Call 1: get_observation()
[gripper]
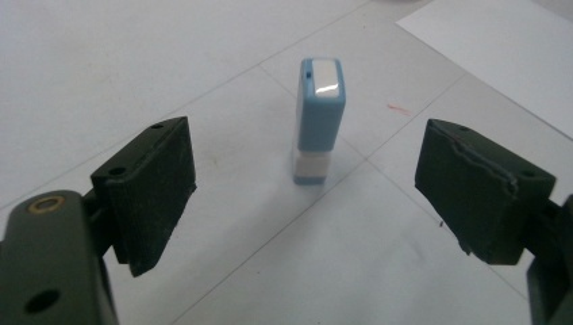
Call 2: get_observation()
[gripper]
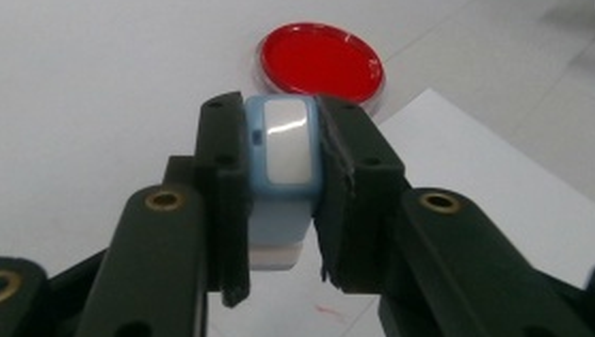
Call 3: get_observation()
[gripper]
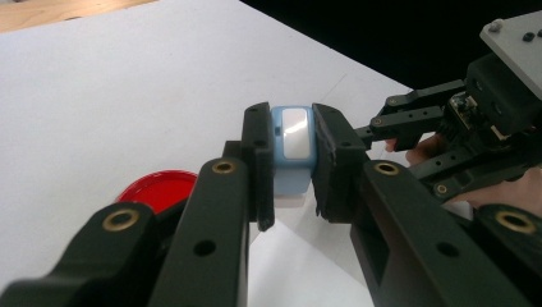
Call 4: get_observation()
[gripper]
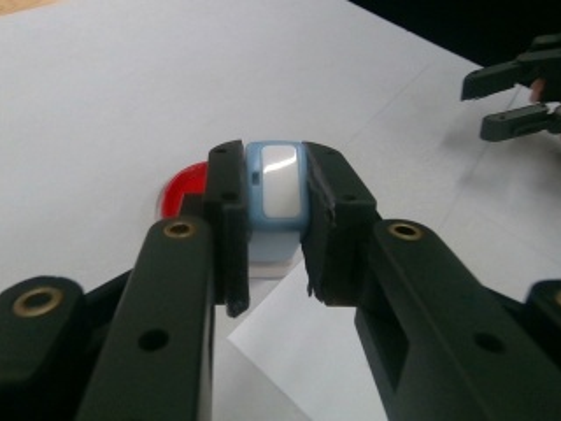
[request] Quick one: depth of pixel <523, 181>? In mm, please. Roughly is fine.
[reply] 340
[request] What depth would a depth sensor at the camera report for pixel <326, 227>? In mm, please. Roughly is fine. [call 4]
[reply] 89
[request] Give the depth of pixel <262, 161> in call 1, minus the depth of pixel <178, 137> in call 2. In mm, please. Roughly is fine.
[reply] -88
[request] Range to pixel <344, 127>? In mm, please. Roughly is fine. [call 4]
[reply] 325
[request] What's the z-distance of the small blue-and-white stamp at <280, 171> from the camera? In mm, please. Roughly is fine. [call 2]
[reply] 101
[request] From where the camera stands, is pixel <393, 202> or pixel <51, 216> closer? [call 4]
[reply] pixel <51, 216>
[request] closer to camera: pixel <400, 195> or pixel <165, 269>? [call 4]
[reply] pixel <165, 269>
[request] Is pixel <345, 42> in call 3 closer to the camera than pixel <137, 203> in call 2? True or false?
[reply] False.
